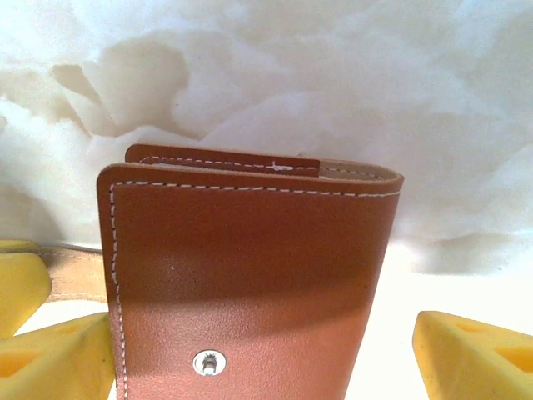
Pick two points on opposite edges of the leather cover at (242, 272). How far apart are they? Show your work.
Real span ≈ 6.6 cm
Endpoints: (105, 272), (379, 272)
Apparent span = 379 - 105 = 274 px
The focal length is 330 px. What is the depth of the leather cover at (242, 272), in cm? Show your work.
Depth = focal length * real span / apparent span = 330 * 6.6 / 274 = 7.9 cm
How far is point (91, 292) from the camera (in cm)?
12.2
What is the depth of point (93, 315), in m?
0.09
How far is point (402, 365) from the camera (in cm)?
12.3
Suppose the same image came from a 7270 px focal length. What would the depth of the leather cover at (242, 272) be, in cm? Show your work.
Depth = focal length * real span / apparent span = 7270 * 6.6 / 274 = 175.1 cm
